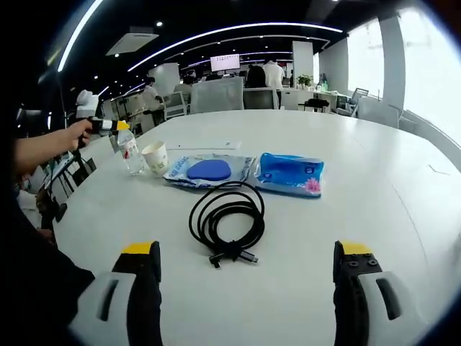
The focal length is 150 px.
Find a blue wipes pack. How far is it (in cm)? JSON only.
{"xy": [290, 171], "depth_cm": 30.7}
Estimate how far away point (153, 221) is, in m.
0.261
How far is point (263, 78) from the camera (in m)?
1.524
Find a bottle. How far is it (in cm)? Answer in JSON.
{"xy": [130, 153], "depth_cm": 37.4}
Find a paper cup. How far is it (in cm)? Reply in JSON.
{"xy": [155, 156], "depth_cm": 35.2}
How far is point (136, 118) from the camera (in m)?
3.774
